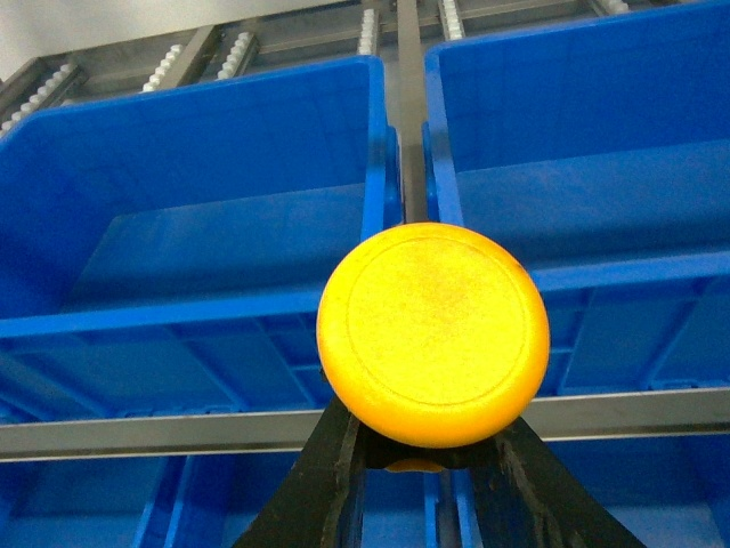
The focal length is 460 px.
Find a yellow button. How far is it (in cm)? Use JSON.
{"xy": [435, 337], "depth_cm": 6.8}
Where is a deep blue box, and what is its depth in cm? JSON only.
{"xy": [576, 137], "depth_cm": 53.0}
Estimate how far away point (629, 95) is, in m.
0.489
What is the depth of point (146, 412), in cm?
41.9
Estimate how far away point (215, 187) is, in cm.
59.8
